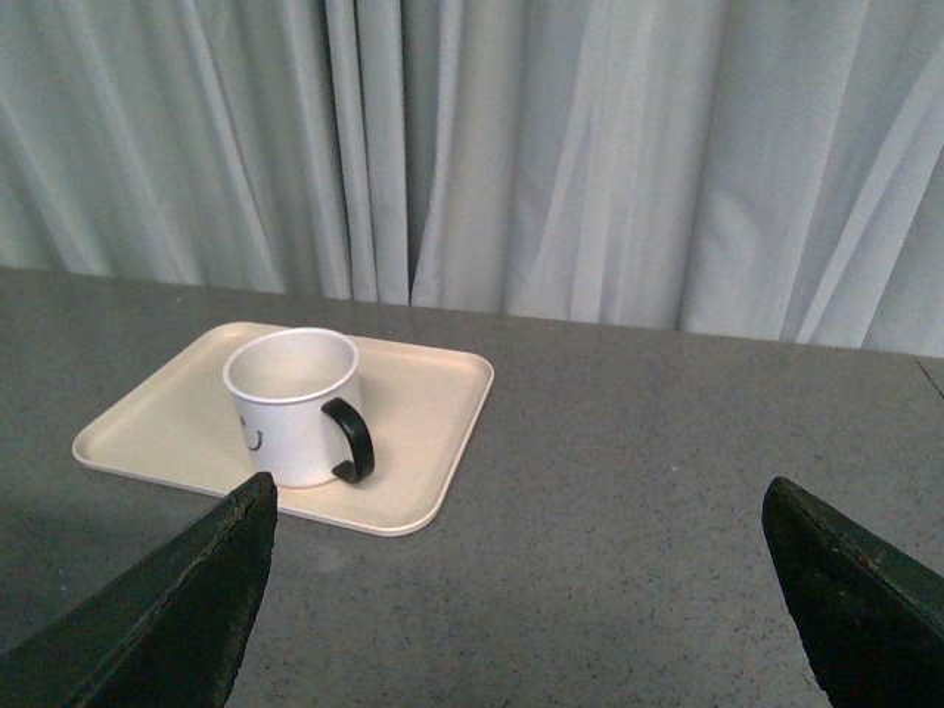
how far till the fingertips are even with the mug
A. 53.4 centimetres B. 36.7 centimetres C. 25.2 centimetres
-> C
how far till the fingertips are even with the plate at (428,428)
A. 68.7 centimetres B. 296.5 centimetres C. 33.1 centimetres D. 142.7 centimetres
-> C
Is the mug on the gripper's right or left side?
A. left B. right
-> A
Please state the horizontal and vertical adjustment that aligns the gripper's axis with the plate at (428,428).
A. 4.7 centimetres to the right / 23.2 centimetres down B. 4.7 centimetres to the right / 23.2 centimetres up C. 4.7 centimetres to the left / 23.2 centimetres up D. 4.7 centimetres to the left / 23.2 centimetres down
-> D
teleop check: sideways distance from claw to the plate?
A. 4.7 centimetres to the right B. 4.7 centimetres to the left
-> B
